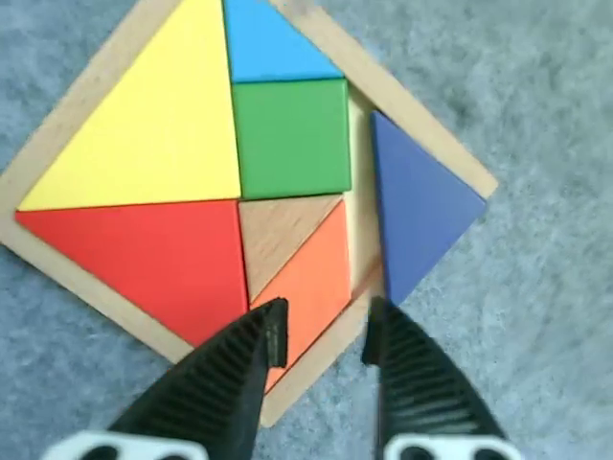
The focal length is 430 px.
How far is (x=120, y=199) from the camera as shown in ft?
0.44

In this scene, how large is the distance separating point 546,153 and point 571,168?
11mm

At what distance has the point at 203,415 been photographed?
0.270 feet

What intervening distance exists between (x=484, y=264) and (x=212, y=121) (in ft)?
0.35

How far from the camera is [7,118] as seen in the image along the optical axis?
0.442 feet

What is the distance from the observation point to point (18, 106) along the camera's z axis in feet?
0.44

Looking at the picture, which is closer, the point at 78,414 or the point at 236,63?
the point at 236,63

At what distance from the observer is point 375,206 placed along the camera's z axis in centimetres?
14.7

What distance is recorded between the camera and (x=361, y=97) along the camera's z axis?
0.14 m

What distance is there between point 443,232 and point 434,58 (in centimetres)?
5.7

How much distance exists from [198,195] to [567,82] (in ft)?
0.42

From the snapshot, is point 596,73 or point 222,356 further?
point 596,73

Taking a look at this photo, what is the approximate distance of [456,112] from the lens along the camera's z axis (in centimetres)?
14.7

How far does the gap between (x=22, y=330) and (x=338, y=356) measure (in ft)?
0.37

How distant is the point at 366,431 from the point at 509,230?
0.310 feet

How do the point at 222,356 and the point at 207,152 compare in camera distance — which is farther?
the point at 207,152

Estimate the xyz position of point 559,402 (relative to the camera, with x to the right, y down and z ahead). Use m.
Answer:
(0.098, 0.070, 0.175)

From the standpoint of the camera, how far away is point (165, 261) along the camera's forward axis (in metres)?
0.14

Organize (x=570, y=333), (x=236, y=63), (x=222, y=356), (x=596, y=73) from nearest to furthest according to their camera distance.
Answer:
(x=222, y=356) → (x=236, y=63) → (x=596, y=73) → (x=570, y=333)

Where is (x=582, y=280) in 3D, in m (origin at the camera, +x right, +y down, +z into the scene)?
(0.101, 0.019, 0.165)

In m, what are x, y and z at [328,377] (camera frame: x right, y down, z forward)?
(0.004, 0.056, 0.164)

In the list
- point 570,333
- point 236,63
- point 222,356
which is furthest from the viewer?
point 570,333

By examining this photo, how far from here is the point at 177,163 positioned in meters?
0.13
